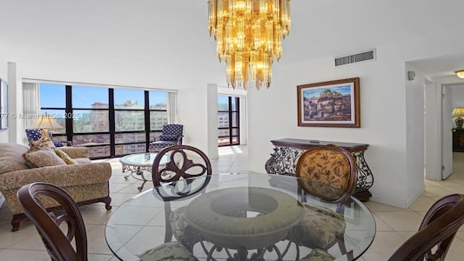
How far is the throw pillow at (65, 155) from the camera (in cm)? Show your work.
Endpoints: (54, 148), (74, 164)
True span: about 34.9 cm
Apparent span = sqrt((74 - 54)^2 + (164 - 148)^2) = 26 px
Focal length: about 250 px
Distance = focal length * true span / apparent span = 250 * 34.9 / 26 = 335.6 cm
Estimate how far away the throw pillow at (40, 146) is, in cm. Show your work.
Endpoints: (29, 146), (54, 145)
True span: about 35.4 cm
Apparent span = sqrt((54 - 29)^2 + (146 - 145)^2) = 25 px
Distance = focal length * true span / apparent span = 250 * 35.4 / 25 = 354.0 cm
